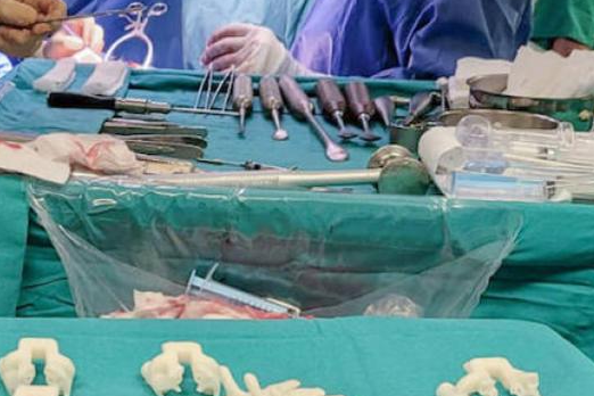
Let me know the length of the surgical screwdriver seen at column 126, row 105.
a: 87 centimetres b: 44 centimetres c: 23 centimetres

c: 23 centimetres

